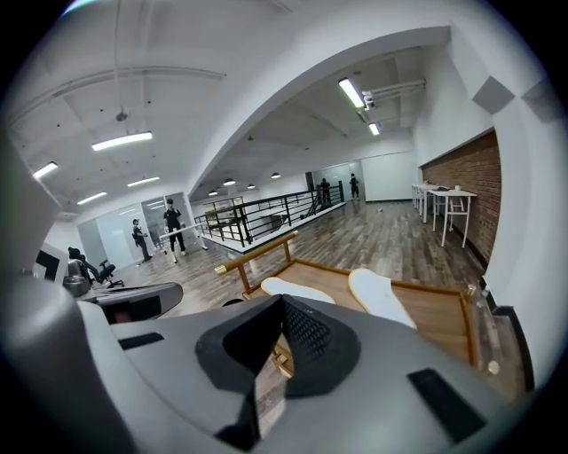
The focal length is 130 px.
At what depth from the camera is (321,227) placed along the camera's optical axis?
3.469 m

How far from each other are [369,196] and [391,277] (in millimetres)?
4892

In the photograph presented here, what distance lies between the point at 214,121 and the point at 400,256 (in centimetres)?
390.4

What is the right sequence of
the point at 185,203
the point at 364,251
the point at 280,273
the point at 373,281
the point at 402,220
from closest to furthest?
1. the point at 373,281
2. the point at 280,273
3. the point at 364,251
4. the point at 402,220
5. the point at 185,203

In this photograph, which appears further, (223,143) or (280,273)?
(223,143)

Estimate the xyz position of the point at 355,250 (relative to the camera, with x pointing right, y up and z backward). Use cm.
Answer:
(111.5, -30.9, -191.5)

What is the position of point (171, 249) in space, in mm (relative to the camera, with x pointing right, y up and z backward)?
(-3090, -531, -3085)

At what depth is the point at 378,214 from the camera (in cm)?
354.1

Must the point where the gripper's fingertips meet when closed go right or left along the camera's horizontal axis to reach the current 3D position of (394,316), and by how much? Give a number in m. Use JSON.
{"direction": "right", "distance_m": 0.267}

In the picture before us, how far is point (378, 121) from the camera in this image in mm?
2975

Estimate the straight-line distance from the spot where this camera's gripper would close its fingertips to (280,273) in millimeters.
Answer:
473

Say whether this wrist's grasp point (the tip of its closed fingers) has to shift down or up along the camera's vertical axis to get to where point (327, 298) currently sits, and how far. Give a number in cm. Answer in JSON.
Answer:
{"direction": "down", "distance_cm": 14.3}

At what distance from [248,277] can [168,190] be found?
17.648 feet

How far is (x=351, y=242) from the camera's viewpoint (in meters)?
2.205

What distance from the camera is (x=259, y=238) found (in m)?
3.264

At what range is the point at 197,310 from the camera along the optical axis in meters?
1.237

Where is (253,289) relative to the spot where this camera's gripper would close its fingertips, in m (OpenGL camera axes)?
(-0.103, -0.165, -0.360)

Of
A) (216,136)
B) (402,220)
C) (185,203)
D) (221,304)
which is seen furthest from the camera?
(185,203)

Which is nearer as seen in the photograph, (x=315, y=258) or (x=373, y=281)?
(x=373, y=281)

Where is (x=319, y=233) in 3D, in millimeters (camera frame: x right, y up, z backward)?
(849, -74, -3033)

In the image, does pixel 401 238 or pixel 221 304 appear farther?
pixel 401 238

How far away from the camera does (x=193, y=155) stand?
11.183ft

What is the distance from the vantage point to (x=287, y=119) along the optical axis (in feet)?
11.157

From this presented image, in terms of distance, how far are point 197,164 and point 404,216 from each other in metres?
5.975

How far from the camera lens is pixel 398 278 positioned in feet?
3.560

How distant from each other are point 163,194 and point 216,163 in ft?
11.368

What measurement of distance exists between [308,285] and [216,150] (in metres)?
2.998
